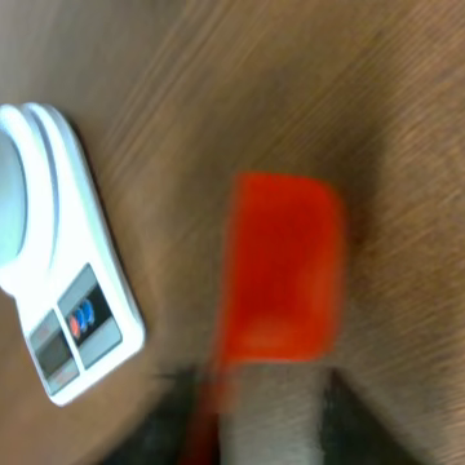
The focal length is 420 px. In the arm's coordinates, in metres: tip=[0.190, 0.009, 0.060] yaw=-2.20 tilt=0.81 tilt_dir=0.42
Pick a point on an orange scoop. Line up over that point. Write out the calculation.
Orange scoop: pixel (282, 264)
Going straight down, the gripper lands at: (402, 322)
Error right in the image ≈ -0.012 m
Error up in the image ≈ 0.025 m
Image right, in the arm's axes = (cos(yaw), sin(yaw)) = (cos(-2.20), sin(-2.20)) = (-0.589, -0.808)
Image up, in the arm's axes = (-sin(yaw), cos(yaw)) = (0.808, -0.589)
Move = error right × image right + error up × image up = -0.012 × (-0.589, -0.808) + 0.025 × (0.808, -0.589) = (0.027, -0.005) m
Goal = tip + move = (0.190, 0.009) + (0.027, -0.005) = (0.217, 0.004) m
Distance to move = √(0.027² + (-0.005)²) = 0.027 m
Lined up before moving (within 0.02 m)? 0.027 ≥ 0.02, so no
